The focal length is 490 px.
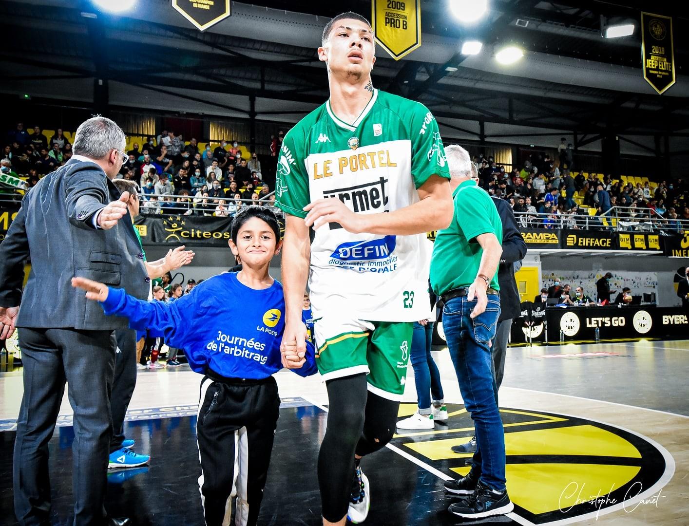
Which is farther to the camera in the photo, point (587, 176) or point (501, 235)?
point (587, 176)

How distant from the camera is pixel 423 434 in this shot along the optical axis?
12.4 feet

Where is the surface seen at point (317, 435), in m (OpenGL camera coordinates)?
(-0.21, -1.33, -3.77)

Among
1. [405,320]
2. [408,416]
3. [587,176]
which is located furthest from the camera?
[587,176]

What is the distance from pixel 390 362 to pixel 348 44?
127 cm

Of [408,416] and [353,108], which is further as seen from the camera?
[408,416]

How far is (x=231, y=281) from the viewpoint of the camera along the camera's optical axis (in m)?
2.21

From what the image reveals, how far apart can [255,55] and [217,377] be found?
1687cm

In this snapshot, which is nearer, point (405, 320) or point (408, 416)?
point (405, 320)

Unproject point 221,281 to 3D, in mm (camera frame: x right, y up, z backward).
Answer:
(-552, -82, -2193)

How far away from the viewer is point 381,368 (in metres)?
1.92

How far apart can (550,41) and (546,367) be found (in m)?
13.8

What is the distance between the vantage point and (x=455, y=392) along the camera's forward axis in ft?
18.4

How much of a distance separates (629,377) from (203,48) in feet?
51.6

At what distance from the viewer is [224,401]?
2.05 meters

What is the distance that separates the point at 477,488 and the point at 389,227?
1.43 metres

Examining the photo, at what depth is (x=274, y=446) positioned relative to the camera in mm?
3469

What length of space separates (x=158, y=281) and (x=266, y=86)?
35.4 ft

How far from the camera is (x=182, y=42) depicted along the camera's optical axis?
1599 centimetres

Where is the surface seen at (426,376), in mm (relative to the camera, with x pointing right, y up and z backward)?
(666, -919, -3949)

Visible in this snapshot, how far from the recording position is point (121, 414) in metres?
3.00

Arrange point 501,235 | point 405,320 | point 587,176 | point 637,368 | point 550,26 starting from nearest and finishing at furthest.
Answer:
point 405,320 → point 501,235 → point 637,368 → point 550,26 → point 587,176

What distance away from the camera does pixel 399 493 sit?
2572mm
